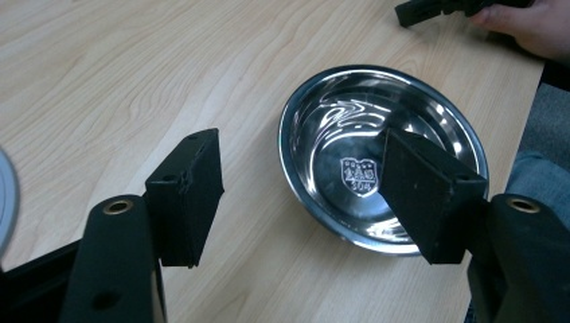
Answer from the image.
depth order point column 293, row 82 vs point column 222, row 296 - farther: point column 293, row 82
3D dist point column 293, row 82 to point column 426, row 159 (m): 0.196
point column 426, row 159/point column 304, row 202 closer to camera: point column 426, row 159
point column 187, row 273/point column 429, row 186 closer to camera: point column 429, row 186
